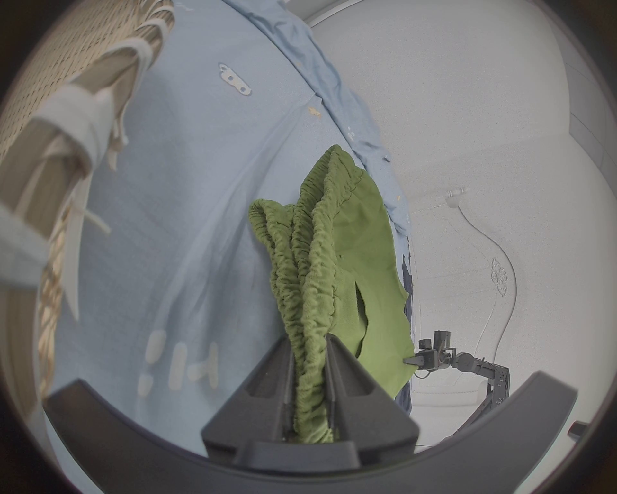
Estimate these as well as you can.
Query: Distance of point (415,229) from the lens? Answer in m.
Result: 1.10 metres
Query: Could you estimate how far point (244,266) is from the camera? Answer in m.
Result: 0.11 metres
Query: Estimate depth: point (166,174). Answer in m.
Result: 0.07 metres
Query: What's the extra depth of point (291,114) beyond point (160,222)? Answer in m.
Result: 0.13 metres
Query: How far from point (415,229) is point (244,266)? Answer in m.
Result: 1.31 metres
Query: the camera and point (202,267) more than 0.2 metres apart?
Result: no
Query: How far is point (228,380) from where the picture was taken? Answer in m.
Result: 0.08 metres
